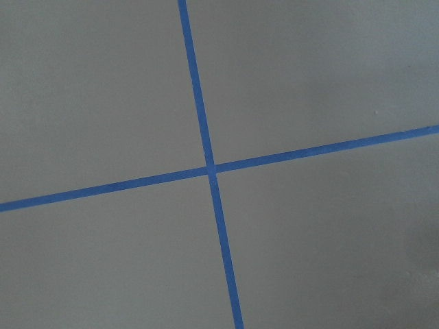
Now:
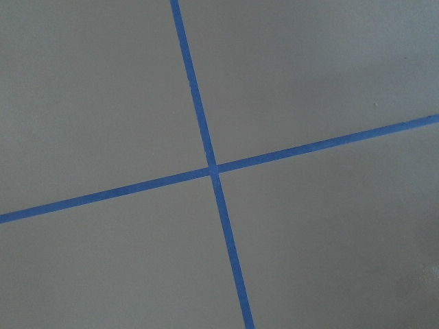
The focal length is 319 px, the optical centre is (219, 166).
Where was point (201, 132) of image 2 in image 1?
[201, 131]
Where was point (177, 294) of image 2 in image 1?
[170, 288]
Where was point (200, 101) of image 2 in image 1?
[201, 100]
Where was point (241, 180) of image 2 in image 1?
[237, 181]
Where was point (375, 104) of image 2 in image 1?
[375, 112]
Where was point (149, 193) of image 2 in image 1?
[147, 189]
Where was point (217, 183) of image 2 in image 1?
[214, 183]
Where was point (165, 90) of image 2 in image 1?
[167, 87]
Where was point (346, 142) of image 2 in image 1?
[344, 148]
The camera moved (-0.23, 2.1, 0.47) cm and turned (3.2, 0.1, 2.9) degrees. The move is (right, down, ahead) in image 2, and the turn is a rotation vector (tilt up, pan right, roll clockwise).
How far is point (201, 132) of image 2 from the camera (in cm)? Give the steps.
Match in image 1: (201, 131)
Lens distortion: small
Without the rotation = (201, 131) rotated by (-3.2, -0.1, -2.9) degrees = (199, 150)
Shift in y = 150 - 132 = 18 px
Pixels from centre = 150 - 166 = -16 px
Depth = (focal length · move down - pixels from centre · move ahead) / shift = (319 · 2.1 - (-16) · 0.47) / 18 = (669.9 - (-7.52)) / 18 = 677.42 / 18 = 37.6 cm
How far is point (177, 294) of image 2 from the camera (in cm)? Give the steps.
Match in image 1: (170, 288)
Lens distortion: small
Without the rotation = (170, 288) rotated by (-3.2, -0.1, -2.9) degrees = (175, 311)
Shift in y = 311 - 294 = 17 px
Pixels from centre = 311 - 166 = 145 px
Depth = (focal length · move down - pixels from centre · move ahead) / shift = (319 · 2.1 - 145 · 0.47) / 17 = (669.9 - 68.15) / 17 = 601.75 / 17 = 35.4 cm
